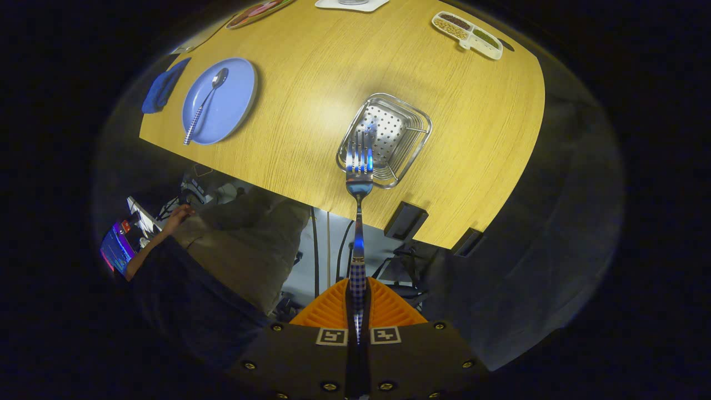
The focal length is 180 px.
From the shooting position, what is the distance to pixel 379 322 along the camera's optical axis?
78 millimetres

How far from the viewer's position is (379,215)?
1.105ft

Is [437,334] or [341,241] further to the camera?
[341,241]

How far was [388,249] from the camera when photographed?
134.9 cm

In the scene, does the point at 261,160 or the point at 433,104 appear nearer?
the point at 433,104

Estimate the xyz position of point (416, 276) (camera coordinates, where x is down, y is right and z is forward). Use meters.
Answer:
(0.552, 0.386, 1.133)

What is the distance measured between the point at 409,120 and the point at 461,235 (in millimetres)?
302

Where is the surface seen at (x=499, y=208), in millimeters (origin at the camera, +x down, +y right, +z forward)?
(4, 312, 324)

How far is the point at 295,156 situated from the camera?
278 millimetres

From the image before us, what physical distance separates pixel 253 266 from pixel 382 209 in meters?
0.302

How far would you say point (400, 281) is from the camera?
1.333 metres

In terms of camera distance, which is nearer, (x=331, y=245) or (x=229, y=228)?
(x=229, y=228)

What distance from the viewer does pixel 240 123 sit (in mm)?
225

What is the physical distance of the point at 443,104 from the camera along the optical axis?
0.227 m

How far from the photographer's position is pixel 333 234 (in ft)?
4.108

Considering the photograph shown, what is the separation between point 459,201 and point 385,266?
44.78 inches

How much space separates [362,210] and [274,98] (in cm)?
27.8

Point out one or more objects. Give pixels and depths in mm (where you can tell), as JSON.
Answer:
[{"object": "worktop", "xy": [299, 111], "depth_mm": 239}, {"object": "shiny fork", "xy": [359, 167], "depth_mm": 180}, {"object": "wire cutlery holder", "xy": [408, 135]}]
